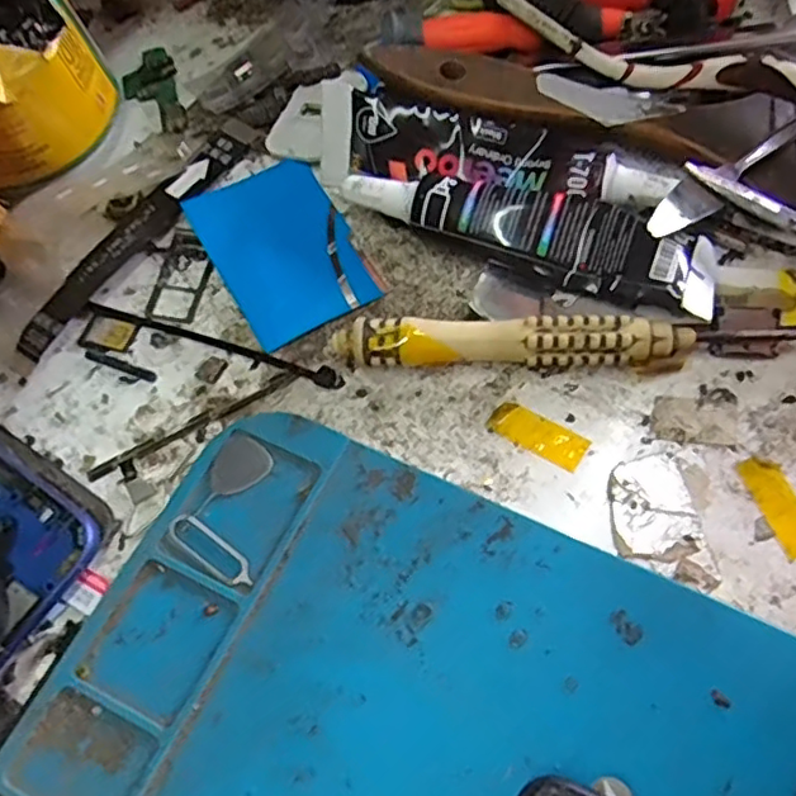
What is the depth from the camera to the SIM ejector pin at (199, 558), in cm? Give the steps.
Opposite edges: (171, 521), (252, 586)
Real size parallel to the image plane ≈ 2.5 cm
Size in the image = √((252 - 171)² + (586 - 521)²) = 104 px
Focal length ≈ 710 px
Depth = focal length · real size / size in the image = 710 · 2.5 / 104 = 17.1 cm
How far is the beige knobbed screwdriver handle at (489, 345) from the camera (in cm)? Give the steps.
Opposite edges: (330, 340), (696, 340)
Real size parallel to the image plane ≈ 9.7 cm
Size in the image = 696 - 330 = 366 px
Depth = focal length · real size / size in the image = 710 · 9.7 / 366 = 18.8 cm
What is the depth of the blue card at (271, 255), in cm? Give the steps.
Opposite edges: (244, 178), (323, 326)
Real size parallel to the image plane ≈ 4.9 cm
Size in the image = √((323 - 244)² + (326 - 178)²) = 168 px
Depth = focal length · real size / size in the image = 710 · 4.9 / 168 = 20.7 cm
